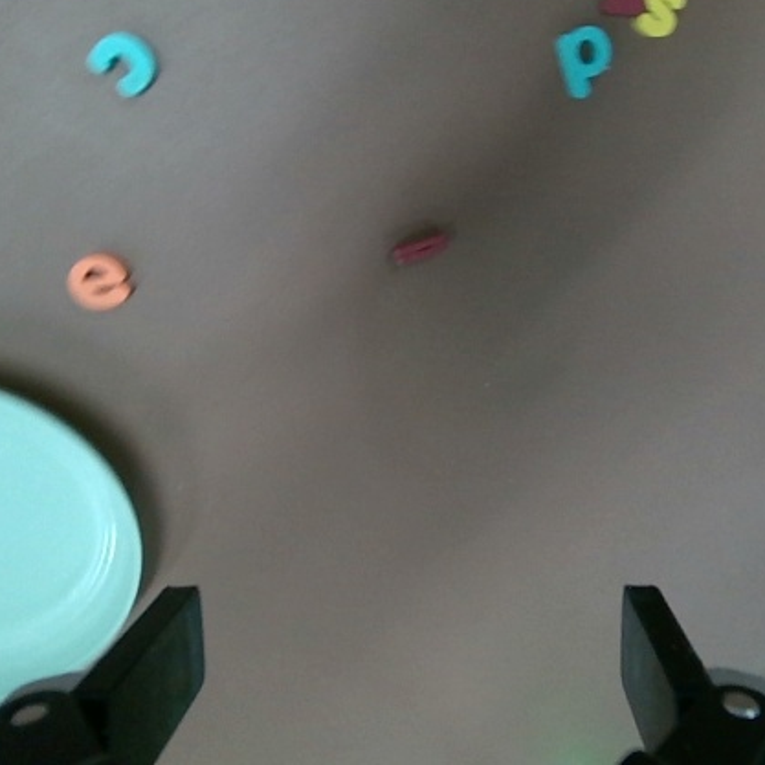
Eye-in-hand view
How far is the green plate at (x=2, y=531) displaced sideways from the gripper fingers? No need to be exact. Say it as you would aloud.
twenty-three centimetres to the left
